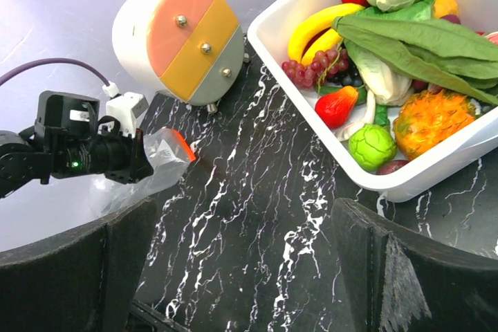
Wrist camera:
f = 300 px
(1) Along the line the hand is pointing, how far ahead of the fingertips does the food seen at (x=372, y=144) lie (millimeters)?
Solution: 216
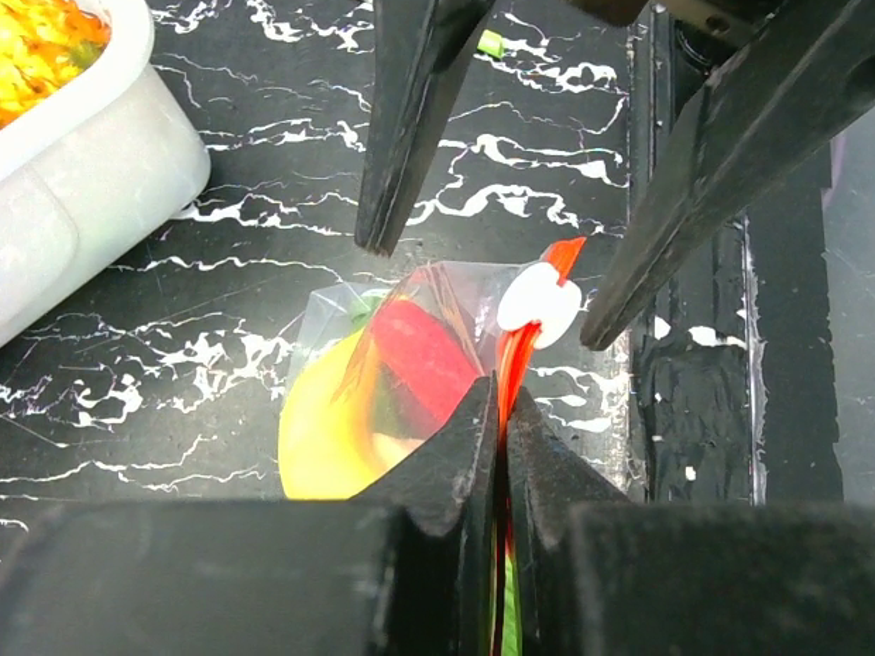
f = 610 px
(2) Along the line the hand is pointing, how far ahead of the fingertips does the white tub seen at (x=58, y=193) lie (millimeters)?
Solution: 169
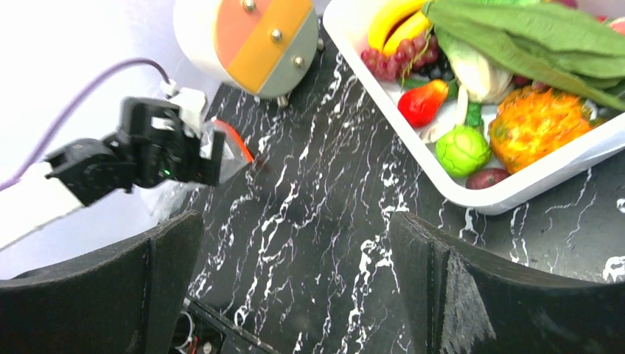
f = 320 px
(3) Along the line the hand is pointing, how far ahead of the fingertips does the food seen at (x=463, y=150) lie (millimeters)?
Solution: 203
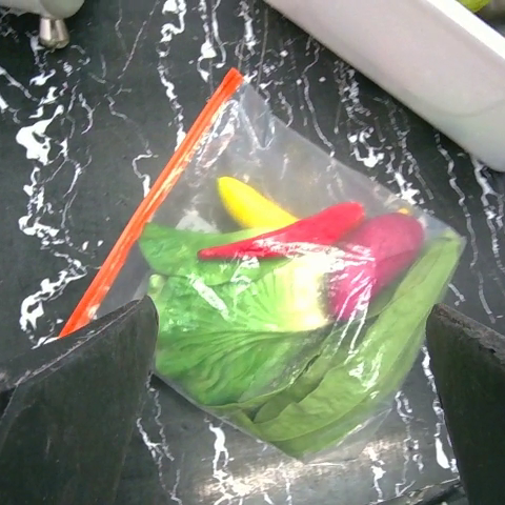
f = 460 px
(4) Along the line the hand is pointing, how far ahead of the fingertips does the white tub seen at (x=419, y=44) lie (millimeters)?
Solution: 325
